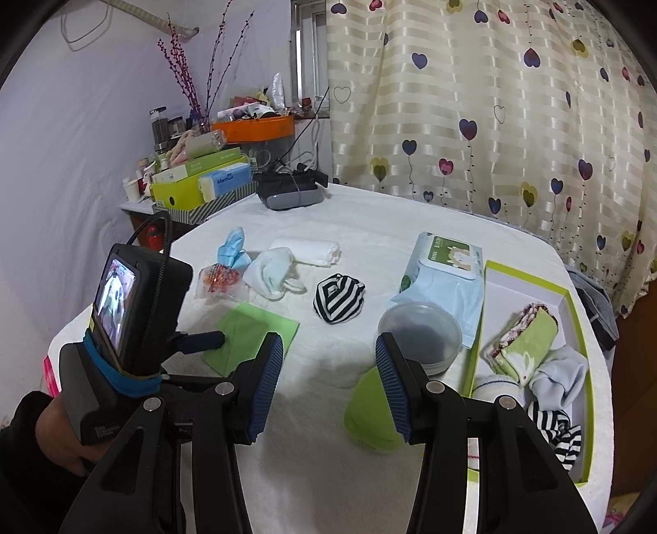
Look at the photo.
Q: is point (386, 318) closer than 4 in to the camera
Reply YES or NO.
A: NO
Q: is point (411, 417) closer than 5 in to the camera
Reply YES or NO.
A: YES
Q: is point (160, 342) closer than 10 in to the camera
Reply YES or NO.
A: YES
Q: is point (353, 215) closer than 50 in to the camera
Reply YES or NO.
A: YES
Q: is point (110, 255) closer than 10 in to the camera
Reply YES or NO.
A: YES
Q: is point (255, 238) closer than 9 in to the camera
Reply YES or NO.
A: NO
